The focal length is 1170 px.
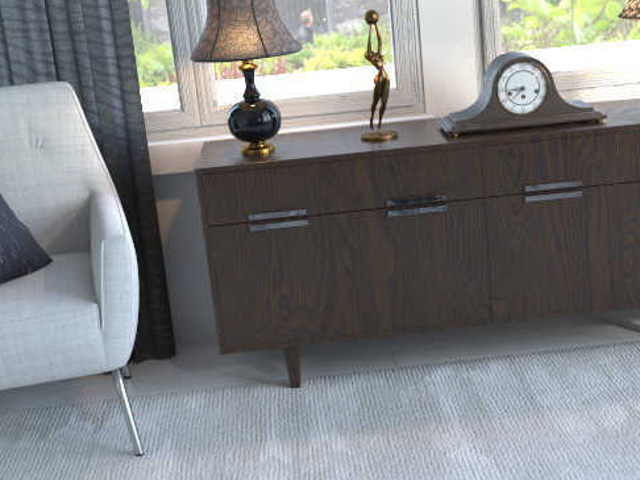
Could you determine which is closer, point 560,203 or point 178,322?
point 560,203

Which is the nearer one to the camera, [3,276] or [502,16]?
[3,276]

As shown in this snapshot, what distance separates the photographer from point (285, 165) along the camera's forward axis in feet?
9.34

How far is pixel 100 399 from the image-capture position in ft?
10.2

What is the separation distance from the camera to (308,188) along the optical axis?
2.86 metres

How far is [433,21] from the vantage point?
3256mm

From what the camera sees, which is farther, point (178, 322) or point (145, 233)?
point (178, 322)

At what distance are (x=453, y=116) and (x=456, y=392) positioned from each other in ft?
2.31

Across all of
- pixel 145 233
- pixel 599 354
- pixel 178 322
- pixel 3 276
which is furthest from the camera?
pixel 178 322

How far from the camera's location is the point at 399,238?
2.90 meters

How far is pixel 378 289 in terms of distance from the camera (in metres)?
2.93

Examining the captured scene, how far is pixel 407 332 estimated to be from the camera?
2.97 meters

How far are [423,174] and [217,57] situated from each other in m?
0.57

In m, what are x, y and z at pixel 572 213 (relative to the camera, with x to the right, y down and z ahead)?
(0.63, -0.07, 2.90)

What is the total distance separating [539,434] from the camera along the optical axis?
2.61 meters

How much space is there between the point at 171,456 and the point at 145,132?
0.94 metres

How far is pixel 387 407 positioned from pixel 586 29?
125cm

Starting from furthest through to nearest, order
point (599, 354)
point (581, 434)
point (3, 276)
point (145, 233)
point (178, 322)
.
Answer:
point (178, 322), point (145, 233), point (599, 354), point (3, 276), point (581, 434)

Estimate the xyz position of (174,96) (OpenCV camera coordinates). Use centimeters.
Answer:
(-41, -40, 331)

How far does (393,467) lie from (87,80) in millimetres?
1361

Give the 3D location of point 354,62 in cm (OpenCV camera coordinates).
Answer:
(10, -50, 330)

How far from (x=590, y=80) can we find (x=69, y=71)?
4.72 feet

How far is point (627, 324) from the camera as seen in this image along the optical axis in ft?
10.6
